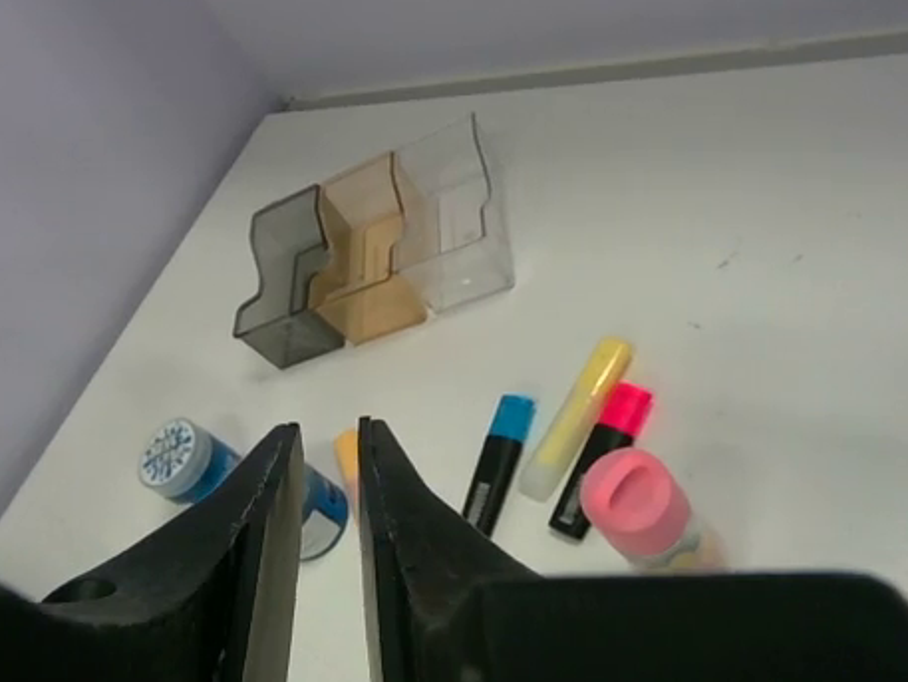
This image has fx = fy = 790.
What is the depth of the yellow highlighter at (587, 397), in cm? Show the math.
Physical size ≈ 12.1 cm
Edges: (528, 496), (623, 340)
Size in the image = √((623 - 528)² + (496 - 340)²) = 183 px
Distance = focal length · physical size / size in the image = 790 · 12.1 / 183 = 52.2 cm
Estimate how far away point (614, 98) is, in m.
0.691
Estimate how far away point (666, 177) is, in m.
0.605
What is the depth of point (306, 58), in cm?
97.2
